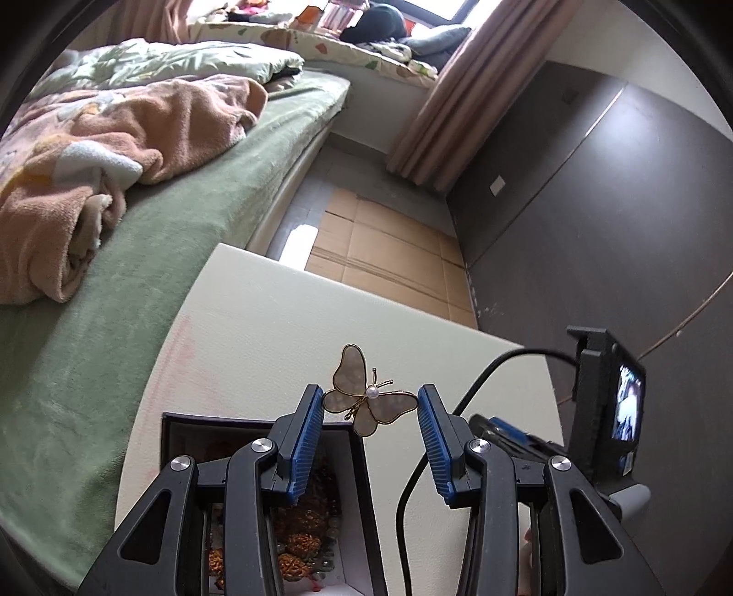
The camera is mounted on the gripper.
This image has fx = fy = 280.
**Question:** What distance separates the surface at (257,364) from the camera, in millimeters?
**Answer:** around 194 millimeters

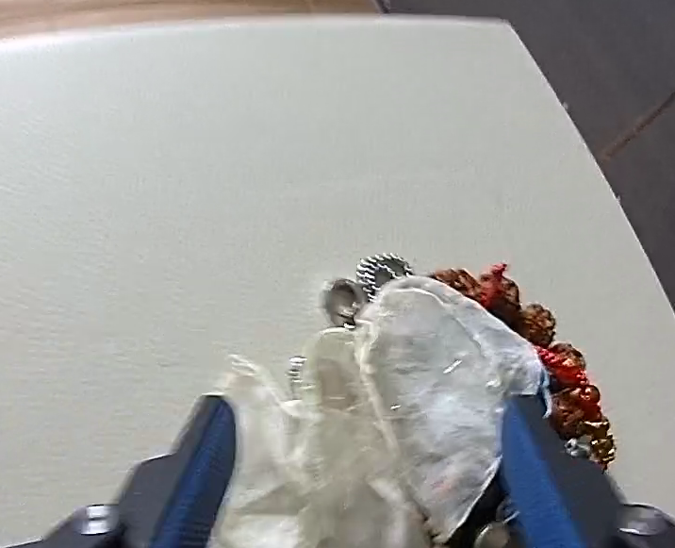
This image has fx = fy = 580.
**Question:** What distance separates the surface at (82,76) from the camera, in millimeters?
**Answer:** around 182 millimeters

